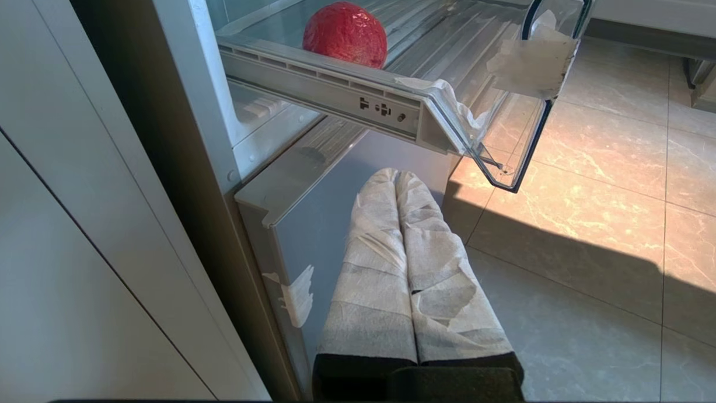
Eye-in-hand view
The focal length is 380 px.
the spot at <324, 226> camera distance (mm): 416
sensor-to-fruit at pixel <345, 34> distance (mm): 316
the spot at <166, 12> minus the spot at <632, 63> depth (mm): -2076
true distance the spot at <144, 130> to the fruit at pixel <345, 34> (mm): 184
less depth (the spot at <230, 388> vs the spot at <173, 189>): spot at <173, 189>
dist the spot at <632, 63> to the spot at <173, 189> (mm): 2839
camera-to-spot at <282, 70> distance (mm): 314
